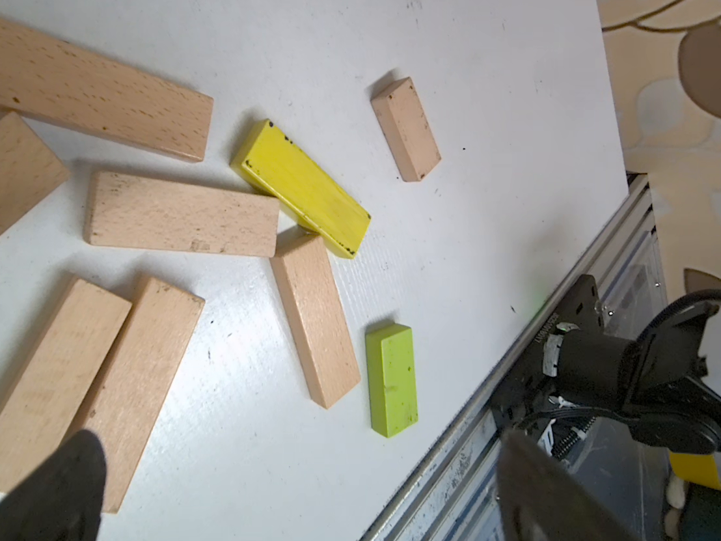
Query: What left/right and up/down correction puts the yellow plank at pixel (271,161) dead ahead of the jaws? In cm, please.
Result: Left: 1.5 cm, up: 0.7 cm
Query: remaining fingertip advance to the lime green block at pixel (388,343)? In cm, please.
Result: 14.4 cm
Query: Distance from the jaw tips to the yellow plank at pixel (271,161) along the approach axis? In cm, please.
Result: 14.5 cm
Query: For alignment with the lime green block at pixel (388,343), is a rightward move of the end effector required? Yes or no?
Result: Yes
